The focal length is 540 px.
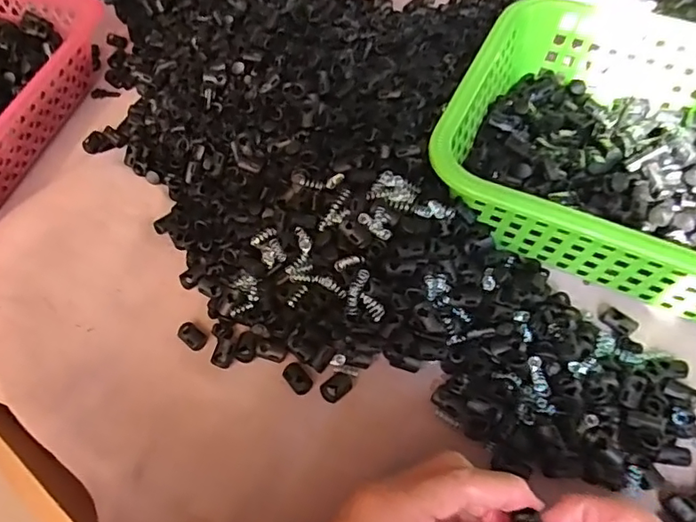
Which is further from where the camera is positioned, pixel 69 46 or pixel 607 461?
pixel 69 46

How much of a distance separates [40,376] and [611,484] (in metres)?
0.361

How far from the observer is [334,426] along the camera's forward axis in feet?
1.106

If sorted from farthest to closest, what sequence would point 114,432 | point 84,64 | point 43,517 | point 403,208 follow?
point 43,517
point 84,64
point 403,208
point 114,432

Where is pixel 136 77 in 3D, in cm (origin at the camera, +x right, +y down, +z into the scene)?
(-20.1, -17.3, 49.0)

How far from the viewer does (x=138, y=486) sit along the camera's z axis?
0.305 meters

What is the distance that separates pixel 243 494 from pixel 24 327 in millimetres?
193

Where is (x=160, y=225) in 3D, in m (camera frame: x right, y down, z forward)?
(-0.148, -0.028, 0.403)

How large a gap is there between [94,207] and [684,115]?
17.95 inches

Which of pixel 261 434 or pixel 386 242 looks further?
pixel 386 242

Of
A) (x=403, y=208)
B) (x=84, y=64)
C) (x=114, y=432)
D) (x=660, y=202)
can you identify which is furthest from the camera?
(x=84, y=64)

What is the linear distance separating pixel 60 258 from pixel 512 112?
0.355m

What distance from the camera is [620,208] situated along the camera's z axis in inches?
16.29

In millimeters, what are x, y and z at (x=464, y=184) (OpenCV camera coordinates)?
(71, -48, 375)

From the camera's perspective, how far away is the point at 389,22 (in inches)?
20.71

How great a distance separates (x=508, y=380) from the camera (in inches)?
13.51

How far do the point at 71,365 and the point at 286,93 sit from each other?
0.850 ft

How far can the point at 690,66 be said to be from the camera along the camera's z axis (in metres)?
0.468

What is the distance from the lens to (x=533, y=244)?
40.0cm

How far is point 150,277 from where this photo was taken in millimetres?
384

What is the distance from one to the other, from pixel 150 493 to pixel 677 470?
12.30 inches

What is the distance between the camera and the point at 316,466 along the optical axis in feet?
1.055
